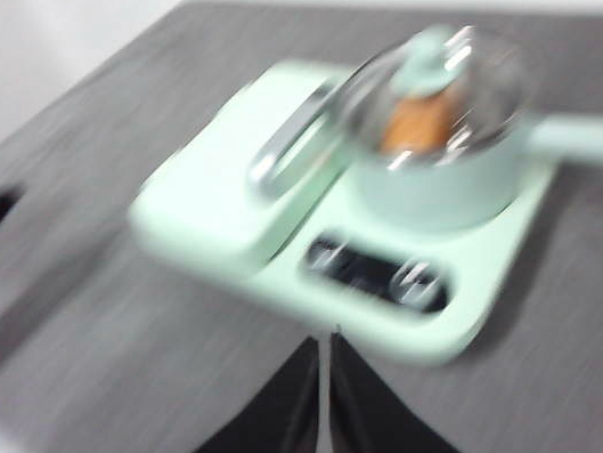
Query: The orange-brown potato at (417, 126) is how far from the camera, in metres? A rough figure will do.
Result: 0.41 m.
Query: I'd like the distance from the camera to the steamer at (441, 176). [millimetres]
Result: 381 mm.
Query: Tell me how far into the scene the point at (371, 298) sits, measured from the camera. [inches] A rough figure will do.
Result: 16 in.
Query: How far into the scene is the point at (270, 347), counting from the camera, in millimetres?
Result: 466 mm.
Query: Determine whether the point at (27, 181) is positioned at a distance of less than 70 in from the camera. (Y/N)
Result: Y.
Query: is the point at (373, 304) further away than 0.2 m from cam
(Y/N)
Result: Y.
